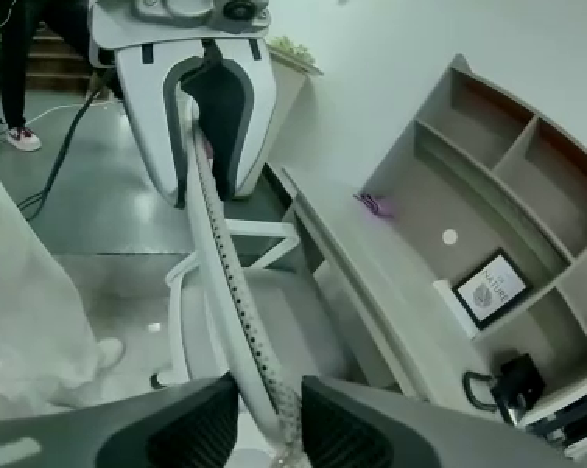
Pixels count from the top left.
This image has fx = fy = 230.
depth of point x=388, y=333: 446 mm
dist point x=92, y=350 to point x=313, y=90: 1584 mm
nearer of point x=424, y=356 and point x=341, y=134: point x=424, y=356
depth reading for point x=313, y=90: 1289 mm
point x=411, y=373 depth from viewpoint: 391 mm
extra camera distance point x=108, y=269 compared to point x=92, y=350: 211 mm
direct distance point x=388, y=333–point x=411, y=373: 94 mm
